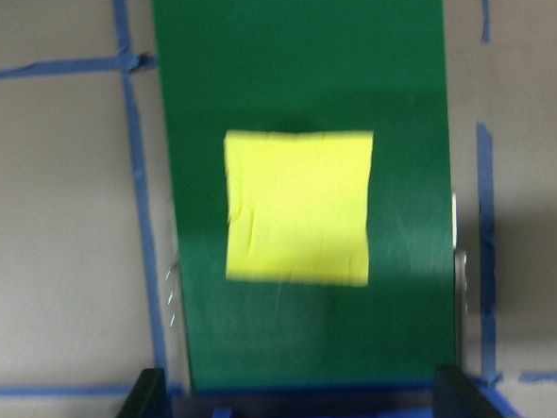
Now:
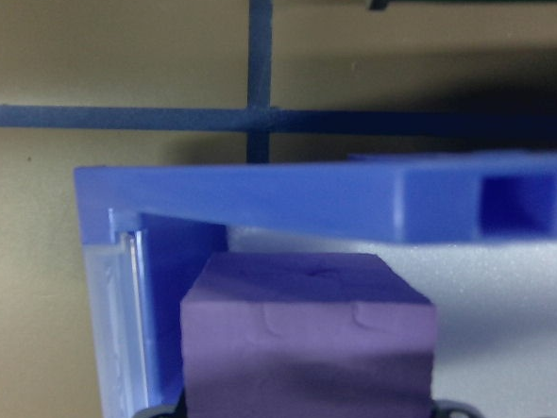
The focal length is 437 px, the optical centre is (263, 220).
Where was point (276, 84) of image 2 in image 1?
[168, 371]
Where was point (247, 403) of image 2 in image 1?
out of view
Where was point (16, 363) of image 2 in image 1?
out of view
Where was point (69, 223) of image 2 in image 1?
out of view
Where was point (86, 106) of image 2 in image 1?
[59, 387]
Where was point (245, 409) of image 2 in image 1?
out of view
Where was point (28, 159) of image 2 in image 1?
out of view
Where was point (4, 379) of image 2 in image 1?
out of view
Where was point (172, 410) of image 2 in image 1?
on the gripper
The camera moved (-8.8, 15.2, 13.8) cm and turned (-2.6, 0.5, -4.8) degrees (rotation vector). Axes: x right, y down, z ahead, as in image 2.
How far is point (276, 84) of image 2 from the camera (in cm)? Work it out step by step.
Match in image 1: (168, 371)
Lens distortion: small
With the camera's turn undone = (168, 371) rotated by (2.6, -0.5, 4.8) degrees = (154, 341)
Shift in y = 341 - 84 = 257 px
Pixels from centre = 341 - 220 = 121 px
Depth = (focal length × move down - pixels from centre × move ahead) / shift = (437 × 15.2 - 121 × 13.8) / 257 = (6642.4 - 1669.8) / 257 = 4972.6 / 257 = 19.3 cm
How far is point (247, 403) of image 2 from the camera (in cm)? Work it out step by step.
Match in image 1: out of view, so can't triangulate
Estimated depth ≈ 9.7 cm
